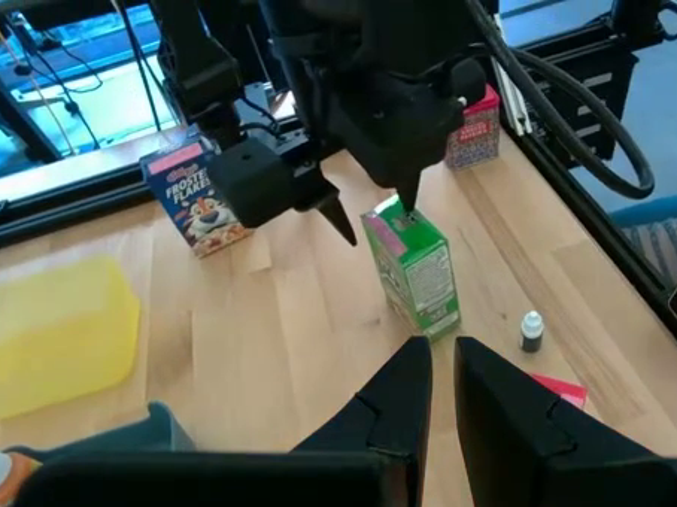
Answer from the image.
Measure the sideways offset of the blue tray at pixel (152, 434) from the jaws. [mm] Reply in plain English. -> My estimate is 215 mm left.
I'd like to know the vertical offset, gripper frame, from my fingers' line to the blue tray. [mm] Reply in plain English. -> 212 mm down in the wrist view.
What's the along-axis gap between the gripper tips and the green carton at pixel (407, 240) in mm? Reply in plain English. -> Still 255 mm.
Determine the axial distance between the fingertips and the blue tray. [mm] Reply in plain English. -> Around 238 mm forward.
